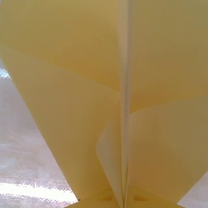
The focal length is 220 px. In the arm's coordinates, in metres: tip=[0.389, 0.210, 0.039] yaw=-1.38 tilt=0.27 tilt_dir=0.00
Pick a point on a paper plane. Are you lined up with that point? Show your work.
Paper plane: pixel (135, 63)
Spot straight below the gripper: (121, 168)
Error right in the picture ≈ 0.007 m
Error up in the picture ≈ 0.058 m
Picture right, in the arm's axes = (cos(yaw), sin(yaw)) = (cos(-1.38), sin(-1.38)) = (0.190, -0.982)
Picture up, in the arm's axes = (-sin(yaw), cos(yaw)) = (0.982, 0.190)
Move = error right × picture right + error up × picture up = 0.007 × (0.190, -0.982) + 0.058 × (0.982, 0.190) = (0.058, 0.004) m
Goal = tip + move = (0.389, 0.210) + (0.058, 0.004) = (0.447, 0.214) m
Length of the move = √(0.058² + 0.004²) = 0.058 m
Lined up (within 0.02 m)? 0.058 ≥ 0.02, so no
